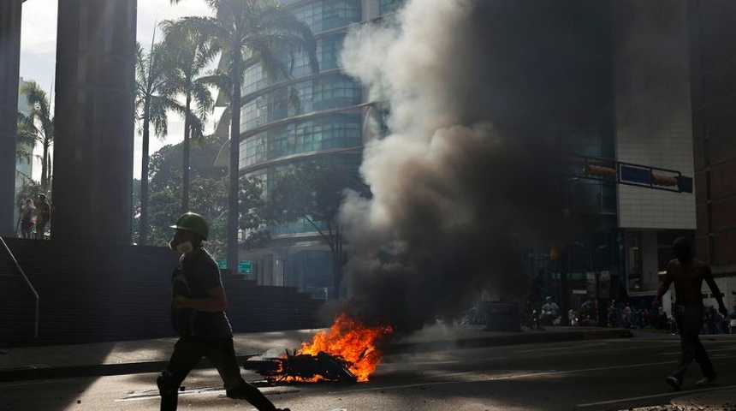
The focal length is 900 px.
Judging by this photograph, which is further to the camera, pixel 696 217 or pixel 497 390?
pixel 696 217

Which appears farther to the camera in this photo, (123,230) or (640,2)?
(123,230)

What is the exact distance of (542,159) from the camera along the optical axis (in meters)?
15.6

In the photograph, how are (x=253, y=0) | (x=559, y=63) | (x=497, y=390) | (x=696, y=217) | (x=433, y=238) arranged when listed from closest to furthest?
(x=497, y=390) → (x=433, y=238) → (x=559, y=63) → (x=253, y=0) → (x=696, y=217)

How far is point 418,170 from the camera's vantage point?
1423 centimetres

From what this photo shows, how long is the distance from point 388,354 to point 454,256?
276 cm

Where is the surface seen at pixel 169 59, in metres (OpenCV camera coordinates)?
(-9.14, -6.70, 41.16)

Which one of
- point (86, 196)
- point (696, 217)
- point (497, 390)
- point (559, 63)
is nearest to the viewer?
point (497, 390)

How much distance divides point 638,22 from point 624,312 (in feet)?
61.7

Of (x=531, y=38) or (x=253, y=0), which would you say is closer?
(x=531, y=38)

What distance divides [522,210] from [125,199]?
14887 mm

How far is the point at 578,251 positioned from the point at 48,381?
1709 inches

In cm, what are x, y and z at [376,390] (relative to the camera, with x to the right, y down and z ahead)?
(9, 203, 987)

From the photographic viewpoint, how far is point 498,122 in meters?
15.0

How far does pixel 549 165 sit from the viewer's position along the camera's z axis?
15.8 metres

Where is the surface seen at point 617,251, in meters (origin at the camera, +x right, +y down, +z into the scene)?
(16.01, 2.94, 57.50)

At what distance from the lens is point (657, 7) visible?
665 inches

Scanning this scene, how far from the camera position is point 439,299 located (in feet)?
42.6

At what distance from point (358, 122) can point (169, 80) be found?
22288mm

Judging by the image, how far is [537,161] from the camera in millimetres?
15523

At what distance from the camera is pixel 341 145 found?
64.1m

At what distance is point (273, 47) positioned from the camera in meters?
37.6

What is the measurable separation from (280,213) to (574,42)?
110 feet
